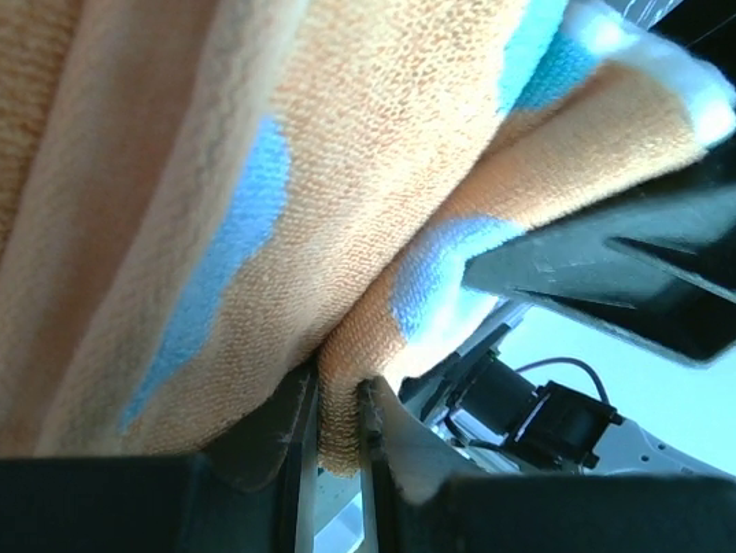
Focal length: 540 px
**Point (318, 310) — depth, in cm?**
11.8 centimeters

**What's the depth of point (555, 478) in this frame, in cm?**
3.4 centimeters

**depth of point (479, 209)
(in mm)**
118 millimeters

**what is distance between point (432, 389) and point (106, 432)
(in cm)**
38.5 centimeters

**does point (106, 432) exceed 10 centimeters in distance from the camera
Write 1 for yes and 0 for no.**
0

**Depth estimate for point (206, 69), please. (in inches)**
2.4 inches

